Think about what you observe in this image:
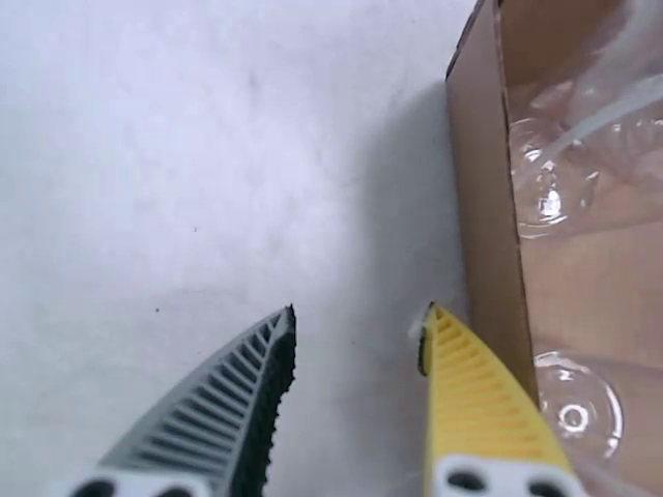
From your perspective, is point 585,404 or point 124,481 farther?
point 585,404

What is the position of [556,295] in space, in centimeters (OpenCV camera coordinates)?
(7.6, 1.7, 15.3)

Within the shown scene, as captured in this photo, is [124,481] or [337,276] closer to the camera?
[124,481]

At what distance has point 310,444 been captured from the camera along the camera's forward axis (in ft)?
0.513

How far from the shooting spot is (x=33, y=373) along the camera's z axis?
0.513 feet

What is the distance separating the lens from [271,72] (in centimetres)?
16.1

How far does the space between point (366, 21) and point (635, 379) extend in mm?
147

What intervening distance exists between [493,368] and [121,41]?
15.4cm

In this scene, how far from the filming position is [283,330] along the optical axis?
4.68 inches

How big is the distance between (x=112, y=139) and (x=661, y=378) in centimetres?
19.6

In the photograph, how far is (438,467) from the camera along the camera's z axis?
0.075 meters

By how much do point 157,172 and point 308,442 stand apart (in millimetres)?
103

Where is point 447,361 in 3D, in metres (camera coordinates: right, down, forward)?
(0.028, 0.026, 0.105)

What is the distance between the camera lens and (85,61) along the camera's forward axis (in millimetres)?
160

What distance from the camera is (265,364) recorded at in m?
0.106

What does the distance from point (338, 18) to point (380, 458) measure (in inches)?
5.87

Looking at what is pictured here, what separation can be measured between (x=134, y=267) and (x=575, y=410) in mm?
150

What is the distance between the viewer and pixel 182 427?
8.5cm

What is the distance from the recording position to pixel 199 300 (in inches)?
6.21

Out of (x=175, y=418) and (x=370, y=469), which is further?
(x=370, y=469)

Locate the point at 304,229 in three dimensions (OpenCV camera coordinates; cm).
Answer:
(-0.6, -0.5, 15.9)
